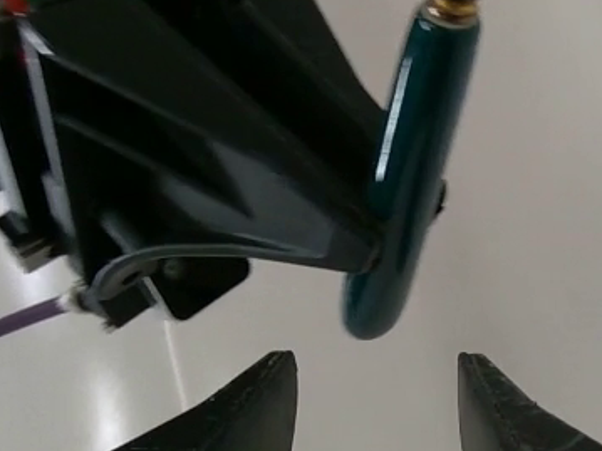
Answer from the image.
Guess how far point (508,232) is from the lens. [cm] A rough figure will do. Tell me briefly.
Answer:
Roughly 60 cm from the viewpoint.
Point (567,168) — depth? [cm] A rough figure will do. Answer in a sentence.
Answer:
That's 61 cm.
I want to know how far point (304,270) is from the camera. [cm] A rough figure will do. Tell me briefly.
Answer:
Around 65 cm.
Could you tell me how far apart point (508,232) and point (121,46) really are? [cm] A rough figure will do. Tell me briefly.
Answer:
Straight line: 52 cm.
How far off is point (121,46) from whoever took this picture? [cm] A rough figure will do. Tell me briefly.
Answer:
14 cm, roughly.
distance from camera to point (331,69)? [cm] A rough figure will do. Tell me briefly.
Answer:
About 15 cm.
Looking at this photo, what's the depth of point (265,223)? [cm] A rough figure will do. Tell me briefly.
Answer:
15 cm or so.
